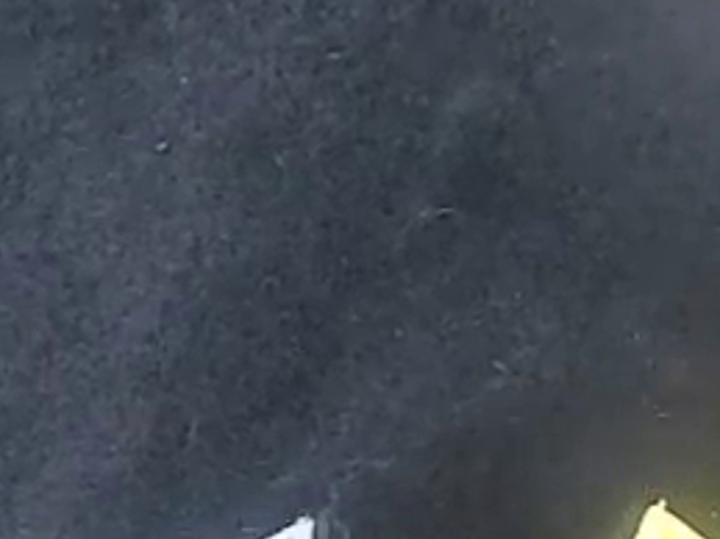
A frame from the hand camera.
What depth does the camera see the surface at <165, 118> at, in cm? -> ~16.5cm
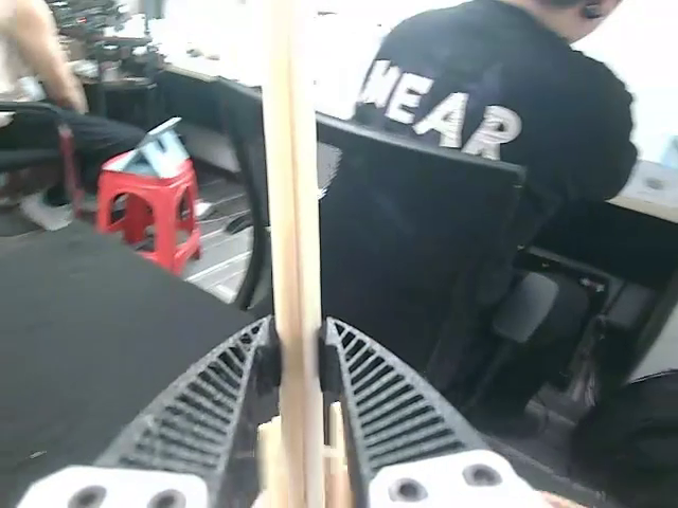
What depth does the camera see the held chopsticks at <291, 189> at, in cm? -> ~12.1cm
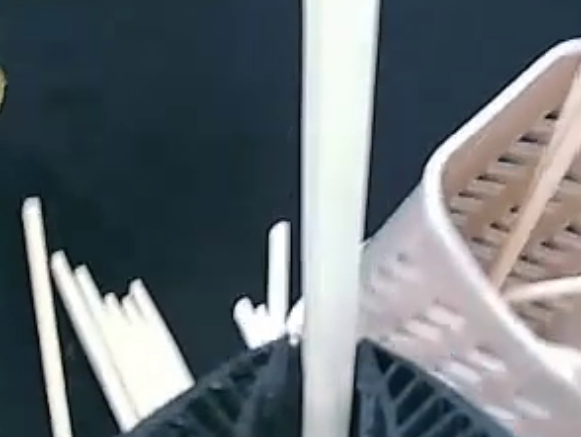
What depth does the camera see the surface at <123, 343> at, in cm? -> ~33.2cm
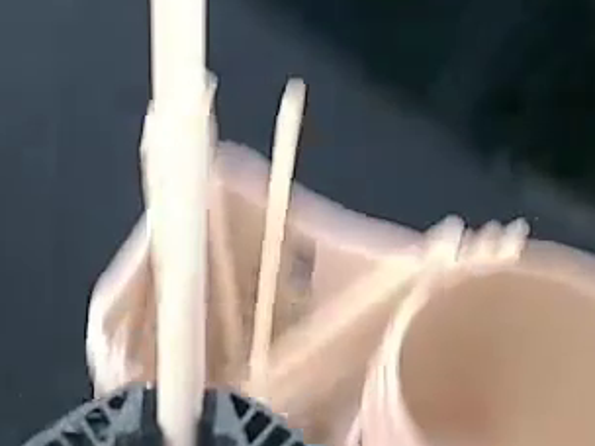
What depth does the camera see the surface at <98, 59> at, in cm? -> ~44.4cm
